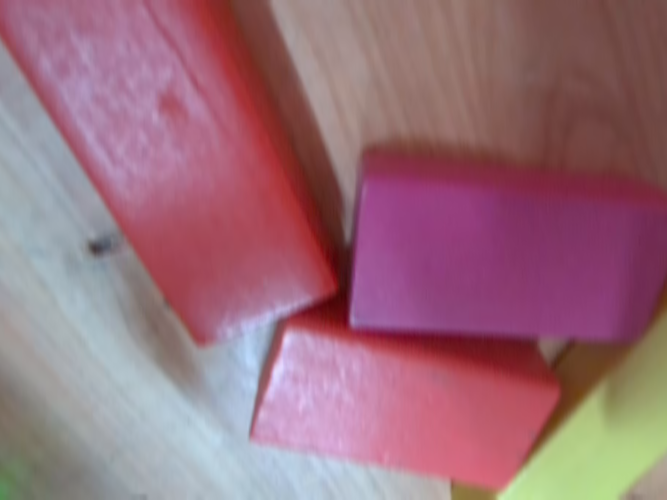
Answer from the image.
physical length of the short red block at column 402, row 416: 0.062 metres
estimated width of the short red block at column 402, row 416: 0.030 metres
